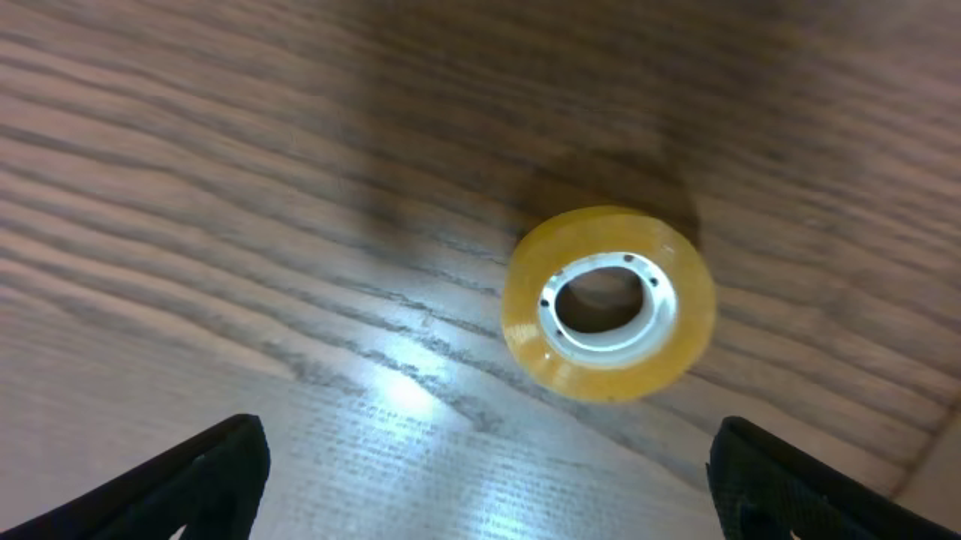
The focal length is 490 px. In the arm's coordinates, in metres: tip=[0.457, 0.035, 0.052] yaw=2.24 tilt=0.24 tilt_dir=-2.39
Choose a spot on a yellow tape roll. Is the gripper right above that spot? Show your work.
Yellow tape roll: at (616, 365)
Going straight down, the gripper lands at: (485, 335)
Gap right in the image ≈ 0.037 m
Gap up in the image ≈ -0.001 m
Image right, in the arm's axes = (cos(yaw), sin(yaw)) = (cos(2.24), sin(2.24)) = (-0.620, 0.784)
Image up, in the arm's axes = (-sin(yaw), cos(yaw)) = (-0.784, -0.620)
Move = gap right × image right + gap up × image up = 0.037 × (-0.620, 0.784) + (-0.001) × (-0.784, -0.620) = (-0.022, 0.030) m
Goal = tip + move = (0.457, 0.035) + (-0.022, 0.030) = (0.435, 0.065) m
Distance to move = √((-0.022)² + 0.030²) = 0.037 m
Lined up (within 0.02 m)? 0.037 ≥ 0.02, so no
